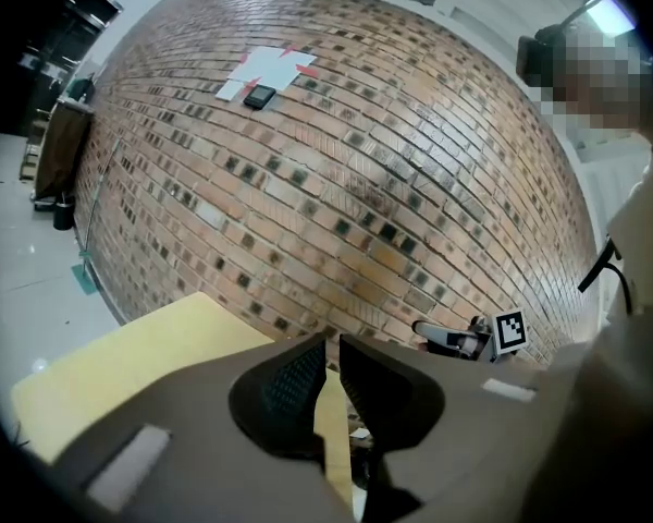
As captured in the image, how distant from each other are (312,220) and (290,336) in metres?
0.384

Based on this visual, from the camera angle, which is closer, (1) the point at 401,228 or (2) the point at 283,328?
(1) the point at 401,228

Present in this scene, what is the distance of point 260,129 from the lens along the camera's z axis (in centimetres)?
41.3

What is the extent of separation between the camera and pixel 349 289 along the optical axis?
48.5 cm

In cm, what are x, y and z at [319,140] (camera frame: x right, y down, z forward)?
(-2.3, -35.7, 41.4)

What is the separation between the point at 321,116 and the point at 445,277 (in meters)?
0.646

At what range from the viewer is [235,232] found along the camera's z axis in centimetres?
47.3

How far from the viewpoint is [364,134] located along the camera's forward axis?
404mm

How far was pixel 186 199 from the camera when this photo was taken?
462 mm

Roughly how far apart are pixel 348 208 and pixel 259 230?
0.271m

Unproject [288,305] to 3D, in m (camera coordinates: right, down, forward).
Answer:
(-0.119, 0.139, 0.503)

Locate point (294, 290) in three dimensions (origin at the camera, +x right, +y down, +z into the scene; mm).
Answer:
(-98, 89, 494)

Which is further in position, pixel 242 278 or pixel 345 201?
pixel 242 278

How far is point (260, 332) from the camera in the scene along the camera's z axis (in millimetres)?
523

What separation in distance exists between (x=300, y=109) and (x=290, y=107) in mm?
38

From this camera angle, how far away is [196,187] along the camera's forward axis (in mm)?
454

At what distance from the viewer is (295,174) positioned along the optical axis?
17.16 inches

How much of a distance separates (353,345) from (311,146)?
1.676ft

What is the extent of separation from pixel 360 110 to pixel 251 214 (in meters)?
0.466

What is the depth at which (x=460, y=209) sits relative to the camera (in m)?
0.424
